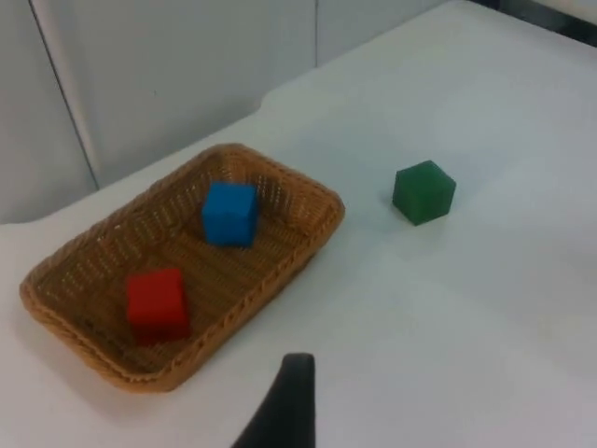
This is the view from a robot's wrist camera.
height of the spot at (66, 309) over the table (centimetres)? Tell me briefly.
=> Its height is 2.2 cm.
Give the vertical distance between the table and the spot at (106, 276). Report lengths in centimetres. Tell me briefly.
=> It's 1.9 cm up.
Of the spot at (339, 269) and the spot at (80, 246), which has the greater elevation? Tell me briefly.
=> The spot at (80, 246) is higher.
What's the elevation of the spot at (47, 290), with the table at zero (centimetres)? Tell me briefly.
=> It's 4.7 cm up.
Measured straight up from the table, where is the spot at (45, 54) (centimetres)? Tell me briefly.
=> It's 17.2 cm up.
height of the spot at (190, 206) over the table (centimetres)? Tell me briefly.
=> It's 2.7 cm up.
